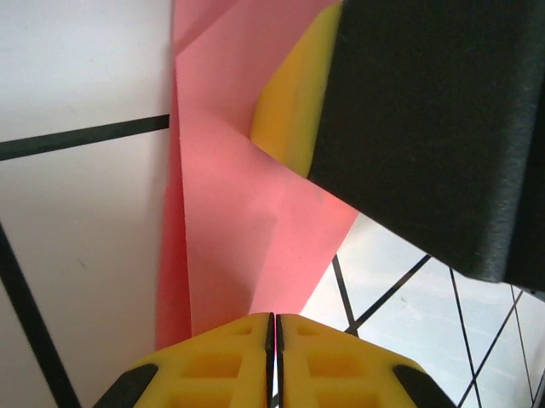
Which object lies further away from the lens, the surface at column 47, row 182 or the surface at column 209, row 61?
A: the surface at column 47, row 182
B: the surface at column 209, row 61
B
Which lies at a shorter distance from the camera: the surface at column 315, row 49 or the surface at column 207, row 104?
A: the surface at column 315, row 49
B: the surface at column 207, row 104
A
how far apart the surface at column 209, row 61 and the pink paper at column 231, row 221
A: 0.079 m
B: 0.051 m
B
how far away is the surface at column 505, row 340 from the camera in this shot
A: 0.169 m
B: 0.423 m
C: 0.267 m
C
